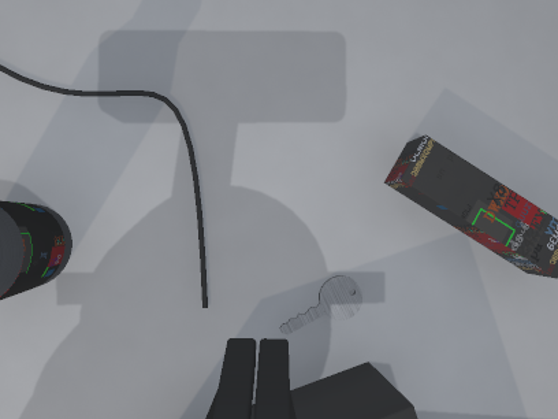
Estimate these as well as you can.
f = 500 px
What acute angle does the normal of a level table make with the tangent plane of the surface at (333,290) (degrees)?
90
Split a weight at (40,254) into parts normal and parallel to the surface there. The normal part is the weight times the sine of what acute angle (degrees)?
0
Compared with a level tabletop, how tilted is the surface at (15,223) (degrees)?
90
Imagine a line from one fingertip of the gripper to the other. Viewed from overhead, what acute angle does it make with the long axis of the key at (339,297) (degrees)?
18
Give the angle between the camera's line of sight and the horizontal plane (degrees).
84
